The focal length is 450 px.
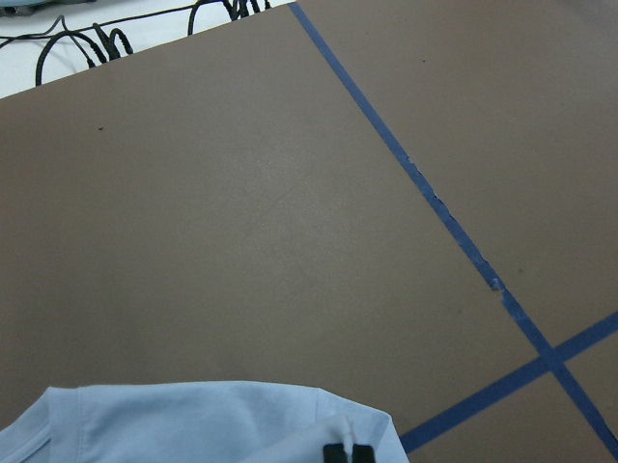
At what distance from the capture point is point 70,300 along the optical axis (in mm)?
308

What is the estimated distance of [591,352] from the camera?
0.931ft

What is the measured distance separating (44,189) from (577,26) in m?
0.507

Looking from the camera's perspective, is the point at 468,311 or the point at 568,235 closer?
the point at 468,311

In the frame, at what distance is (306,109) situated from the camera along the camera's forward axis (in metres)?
0.388

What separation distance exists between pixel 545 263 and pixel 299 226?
176 mm

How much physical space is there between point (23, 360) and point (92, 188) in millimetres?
134

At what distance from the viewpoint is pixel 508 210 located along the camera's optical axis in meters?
0.336

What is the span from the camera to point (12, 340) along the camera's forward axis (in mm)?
295

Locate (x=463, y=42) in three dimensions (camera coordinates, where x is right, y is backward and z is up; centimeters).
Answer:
(14.6, -42.5, 17.8)

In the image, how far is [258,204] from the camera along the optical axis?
342 millimetres

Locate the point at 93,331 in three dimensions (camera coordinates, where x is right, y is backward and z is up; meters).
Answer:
(-0.145, -0.297, -0.068)

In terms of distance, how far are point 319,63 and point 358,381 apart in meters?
0.286

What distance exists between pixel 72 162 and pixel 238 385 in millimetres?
231

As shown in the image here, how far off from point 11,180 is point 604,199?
1.526 feet

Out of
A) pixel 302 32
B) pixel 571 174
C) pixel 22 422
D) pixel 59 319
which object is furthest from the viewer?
pixel 302 32

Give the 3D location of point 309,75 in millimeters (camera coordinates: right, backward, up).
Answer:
(-1, -408, 141)

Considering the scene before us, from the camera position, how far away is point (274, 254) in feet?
1.057

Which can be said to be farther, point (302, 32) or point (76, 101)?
point (302, 32)

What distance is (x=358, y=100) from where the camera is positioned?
0.392 metres

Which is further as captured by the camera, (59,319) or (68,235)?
(68,235)

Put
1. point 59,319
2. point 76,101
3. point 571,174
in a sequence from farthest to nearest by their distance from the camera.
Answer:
point 76,101, point 571,174, point 59,319

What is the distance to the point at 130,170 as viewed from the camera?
0.360m
